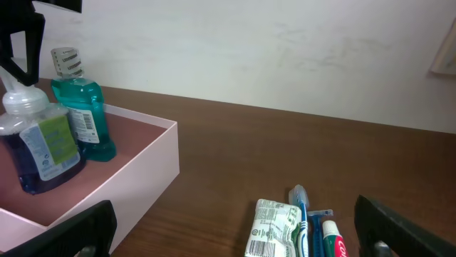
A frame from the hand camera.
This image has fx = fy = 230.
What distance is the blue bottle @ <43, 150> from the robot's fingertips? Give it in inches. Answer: 11.6 in
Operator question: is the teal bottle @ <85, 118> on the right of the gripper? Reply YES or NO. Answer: NO
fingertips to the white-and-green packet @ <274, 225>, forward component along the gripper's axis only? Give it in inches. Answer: 4.5 in
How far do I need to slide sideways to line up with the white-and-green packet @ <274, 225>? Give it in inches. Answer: 2.1 in right
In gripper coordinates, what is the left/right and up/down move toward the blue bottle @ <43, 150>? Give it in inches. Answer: 8.9 in left, 2.9 in down
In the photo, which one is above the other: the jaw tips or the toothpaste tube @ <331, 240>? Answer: The jaw tips
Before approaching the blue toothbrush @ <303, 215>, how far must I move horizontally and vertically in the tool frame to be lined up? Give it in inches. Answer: 3.7 in right, 5.8 in down
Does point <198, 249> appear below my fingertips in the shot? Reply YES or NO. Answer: YES
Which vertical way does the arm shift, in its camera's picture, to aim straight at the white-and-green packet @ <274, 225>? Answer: Down
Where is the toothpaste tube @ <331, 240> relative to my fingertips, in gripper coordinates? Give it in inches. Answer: 4.6 in right, 5.9 in down, 4.3 in forward
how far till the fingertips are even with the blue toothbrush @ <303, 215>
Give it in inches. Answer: 5.7 in
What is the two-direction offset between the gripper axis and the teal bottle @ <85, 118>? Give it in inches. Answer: 8.1 in left, 2.2 in down
